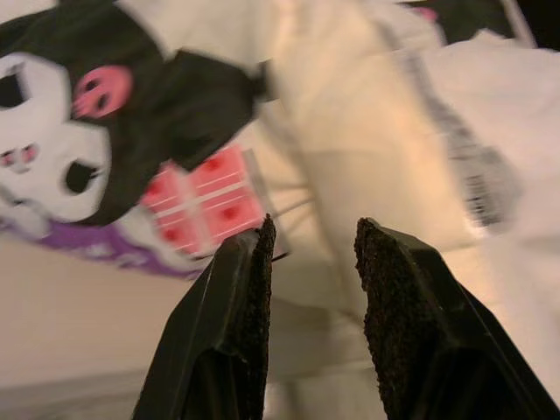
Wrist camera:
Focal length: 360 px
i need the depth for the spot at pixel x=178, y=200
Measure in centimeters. Depth: 20.9 cm.
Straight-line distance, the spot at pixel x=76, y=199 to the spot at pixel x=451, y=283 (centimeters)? It's about 21.0 cm.
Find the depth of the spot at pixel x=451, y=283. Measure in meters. 0.070 m, roughly.
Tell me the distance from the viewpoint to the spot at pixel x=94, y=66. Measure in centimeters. Roughly 21.4 cm from the viewpoint.
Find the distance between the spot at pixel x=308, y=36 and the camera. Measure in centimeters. Its depth is about 18.2 cm.
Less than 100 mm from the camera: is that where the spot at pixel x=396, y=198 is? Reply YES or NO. NO
